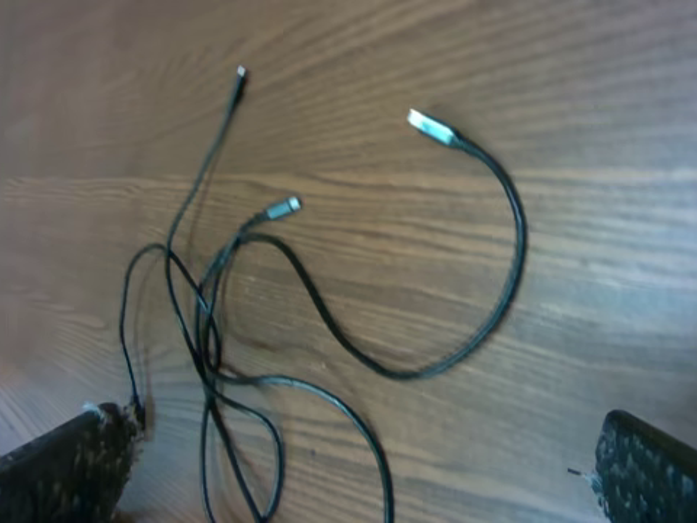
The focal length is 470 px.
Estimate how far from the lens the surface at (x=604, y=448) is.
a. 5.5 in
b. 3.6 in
b
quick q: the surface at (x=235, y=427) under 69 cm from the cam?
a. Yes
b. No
a
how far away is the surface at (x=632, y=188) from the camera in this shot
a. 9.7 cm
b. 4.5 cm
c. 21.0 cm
c
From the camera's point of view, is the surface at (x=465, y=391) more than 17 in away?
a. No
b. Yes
a
